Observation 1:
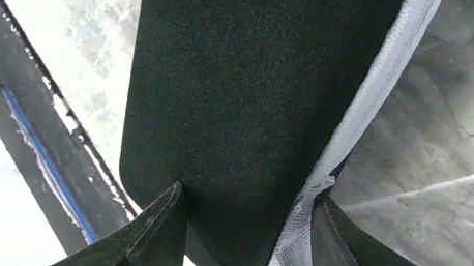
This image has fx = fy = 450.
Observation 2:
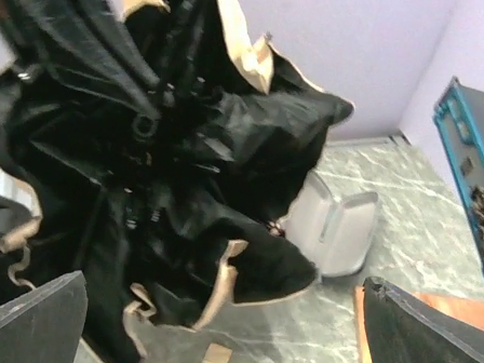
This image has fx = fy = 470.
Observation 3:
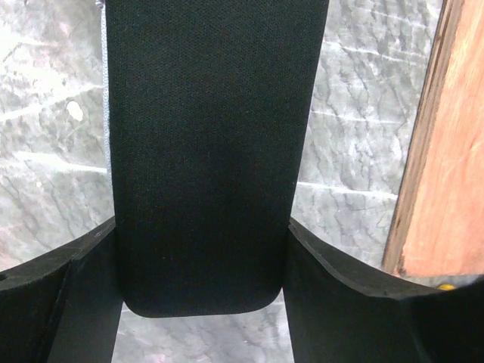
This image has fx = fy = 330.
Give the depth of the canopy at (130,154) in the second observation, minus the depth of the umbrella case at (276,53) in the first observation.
36.5 cm.
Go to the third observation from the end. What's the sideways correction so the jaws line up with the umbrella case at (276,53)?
0.8 cm to the right.
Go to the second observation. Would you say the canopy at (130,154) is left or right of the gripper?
Left.
